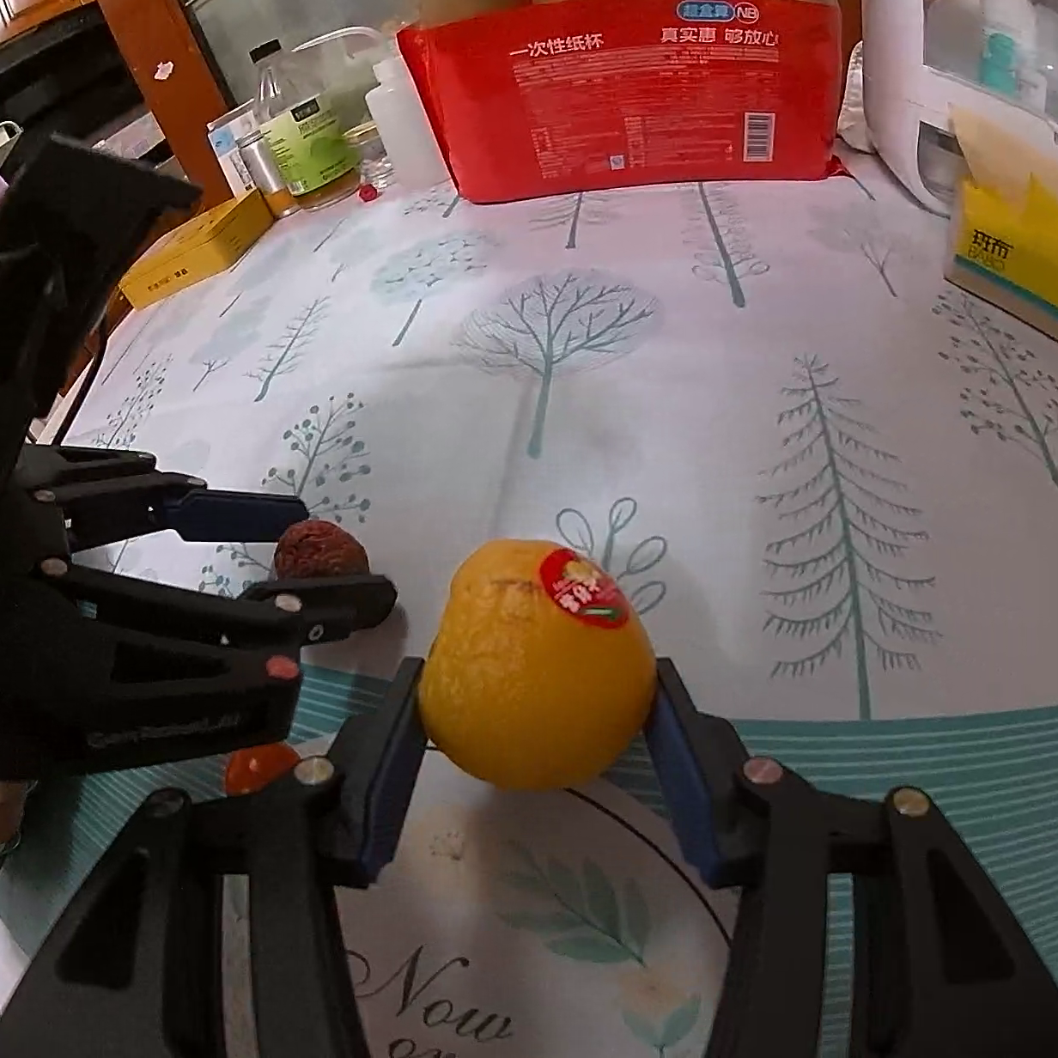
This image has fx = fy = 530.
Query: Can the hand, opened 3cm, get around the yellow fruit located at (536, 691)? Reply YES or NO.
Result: NO.
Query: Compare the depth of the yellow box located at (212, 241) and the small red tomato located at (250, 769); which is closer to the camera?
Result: The small red tomato.
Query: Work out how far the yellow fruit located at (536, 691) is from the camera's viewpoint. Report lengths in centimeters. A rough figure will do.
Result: ~9cm.
